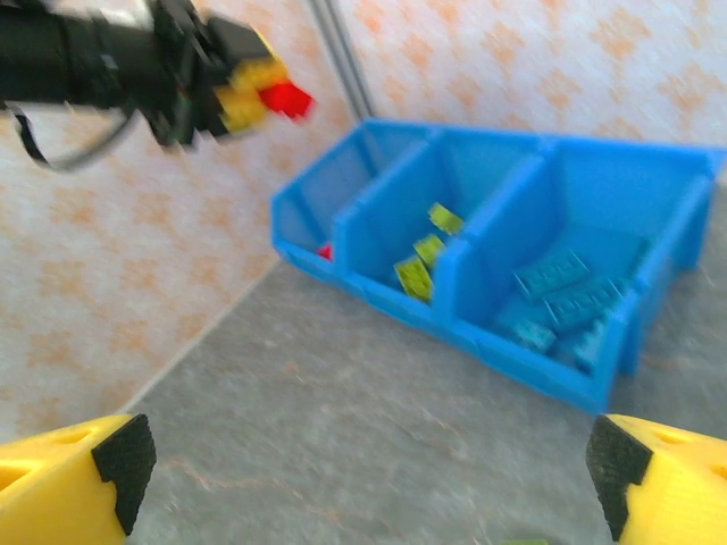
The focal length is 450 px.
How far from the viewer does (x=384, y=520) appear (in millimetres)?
369

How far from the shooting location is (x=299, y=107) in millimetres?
352

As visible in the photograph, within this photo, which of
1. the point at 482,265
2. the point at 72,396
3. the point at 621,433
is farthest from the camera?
the point at 72,396

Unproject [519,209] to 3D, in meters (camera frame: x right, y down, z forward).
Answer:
(0.151, -0.059, 0.442)

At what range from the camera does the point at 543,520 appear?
329 mm

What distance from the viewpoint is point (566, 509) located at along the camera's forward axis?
0.328 meters

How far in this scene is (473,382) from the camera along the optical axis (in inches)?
16.92

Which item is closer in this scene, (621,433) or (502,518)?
(621,433)

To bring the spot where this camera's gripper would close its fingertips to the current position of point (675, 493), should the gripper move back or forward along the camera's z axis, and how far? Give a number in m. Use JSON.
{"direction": "back", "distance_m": 0.024}

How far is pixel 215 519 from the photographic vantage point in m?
0.425

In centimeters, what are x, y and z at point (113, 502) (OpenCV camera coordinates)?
(-4.7, 4.3, 8.1)

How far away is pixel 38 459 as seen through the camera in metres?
0.070

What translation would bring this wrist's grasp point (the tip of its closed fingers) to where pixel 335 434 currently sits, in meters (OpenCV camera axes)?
(-0.033, 0.130, 0.350)

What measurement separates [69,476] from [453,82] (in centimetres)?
69.7

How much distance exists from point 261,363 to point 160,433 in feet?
0.470

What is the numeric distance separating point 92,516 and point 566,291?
0.447 meters

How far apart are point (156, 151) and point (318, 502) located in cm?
48.7

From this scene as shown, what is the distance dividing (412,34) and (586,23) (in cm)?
25.3

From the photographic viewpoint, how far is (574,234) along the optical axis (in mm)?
509

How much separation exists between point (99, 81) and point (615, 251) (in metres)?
0.484

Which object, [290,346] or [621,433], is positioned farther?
[290,346]

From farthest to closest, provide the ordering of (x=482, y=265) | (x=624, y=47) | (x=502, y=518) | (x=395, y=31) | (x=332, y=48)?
1. (x=332, y=48)
2. (x=395, y=31)
3. (x=624, y=47)
4. (x=482, y=265)
5. (x=502, y=518)

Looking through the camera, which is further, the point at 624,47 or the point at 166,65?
the point at 624,47

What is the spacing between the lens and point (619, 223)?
47.8 centimetres

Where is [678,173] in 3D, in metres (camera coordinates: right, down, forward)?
(0.282, -0.087, 0.399)

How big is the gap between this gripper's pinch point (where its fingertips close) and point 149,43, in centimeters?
29.6

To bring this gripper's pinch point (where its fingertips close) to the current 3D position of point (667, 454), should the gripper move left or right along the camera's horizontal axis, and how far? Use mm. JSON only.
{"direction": "right", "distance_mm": 48}
